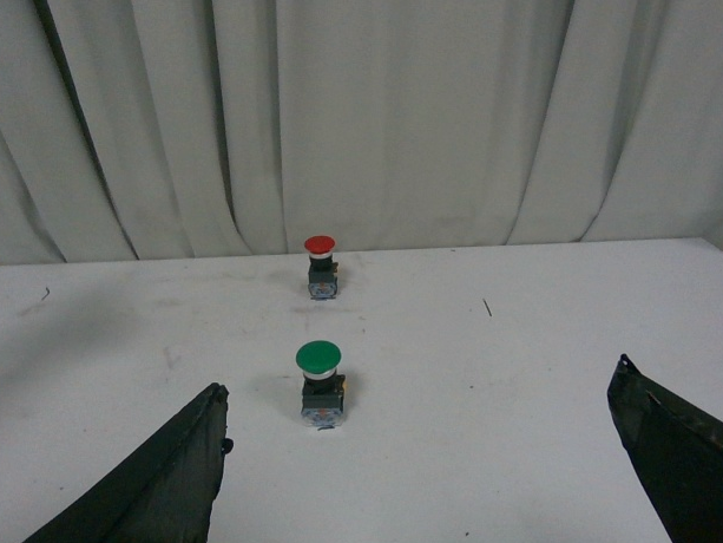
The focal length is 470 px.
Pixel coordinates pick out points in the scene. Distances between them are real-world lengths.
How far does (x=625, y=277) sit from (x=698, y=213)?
0.187 metres

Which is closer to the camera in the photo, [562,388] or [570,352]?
[562,388]

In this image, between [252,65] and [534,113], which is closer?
[252,65]

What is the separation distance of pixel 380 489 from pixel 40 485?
27.9cm

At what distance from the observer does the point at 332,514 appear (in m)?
0.350

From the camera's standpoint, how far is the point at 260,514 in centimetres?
35.2

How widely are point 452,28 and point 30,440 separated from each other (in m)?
0.601

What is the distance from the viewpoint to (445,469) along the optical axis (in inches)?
15.03

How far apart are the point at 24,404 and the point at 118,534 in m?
0.510

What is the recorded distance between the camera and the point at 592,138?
612 mm

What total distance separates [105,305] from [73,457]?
0.255m

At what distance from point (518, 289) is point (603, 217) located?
0.650 ft

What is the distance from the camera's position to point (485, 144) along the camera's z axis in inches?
24.18

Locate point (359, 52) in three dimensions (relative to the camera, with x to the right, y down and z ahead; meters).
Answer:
(-0.003, -0.254, 0.548)

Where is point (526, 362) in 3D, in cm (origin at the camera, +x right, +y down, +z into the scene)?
(17.4, 9.6, 49.1)

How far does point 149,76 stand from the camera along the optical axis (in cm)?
55.3

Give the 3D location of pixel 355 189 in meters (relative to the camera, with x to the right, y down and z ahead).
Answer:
(-0.008, -0.113, 0.650)

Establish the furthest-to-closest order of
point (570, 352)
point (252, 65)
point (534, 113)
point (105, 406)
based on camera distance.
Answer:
1. point (534, 113)
2. point (252, 65)
3. point (570, 352)
4. point (105, 406)

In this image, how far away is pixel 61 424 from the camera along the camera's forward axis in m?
0.437

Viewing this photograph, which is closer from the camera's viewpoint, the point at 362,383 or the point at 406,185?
the point at 362,383

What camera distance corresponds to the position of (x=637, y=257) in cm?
68.0

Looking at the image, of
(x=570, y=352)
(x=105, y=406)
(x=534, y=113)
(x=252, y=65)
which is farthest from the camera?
(x=534, y=113)

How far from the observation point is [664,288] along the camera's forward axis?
1.994 ft
